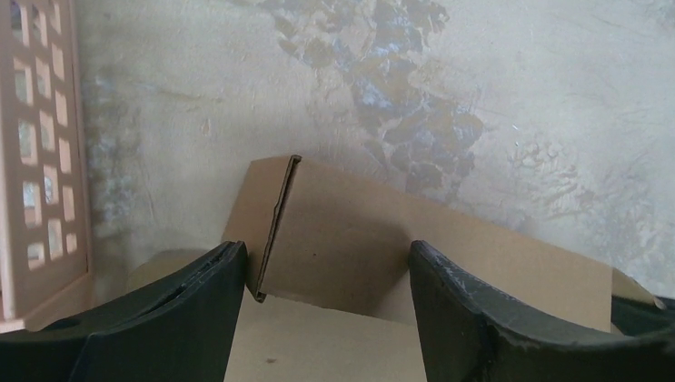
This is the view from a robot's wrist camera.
Now determine: the point at (409, 118) or the point at (133, 168), which is farther from the camera?
A. the point at (133, 168) B. the point at (409, 118)
Answer: B
Now determine: the point at (274, 22) or the point at (439, 138), which is farther from the camera?
A. the point at (274, 22) B. the point at (439, 138)
Answer: B
Now determine: the point at (122, 376) or the point at (582, 320), which is farther from the camera?
A. the point at (582, 320) B. the point at (122, 376)
Answer: A
How far are the point at (274, 22) and the point at (582, 320) from each other?
A. 43.0cm B. 22.5cm
Answer: B
Is the point at (596, 209) in excess of 20cm from the lens?
A. No B. Yes
Answer: B
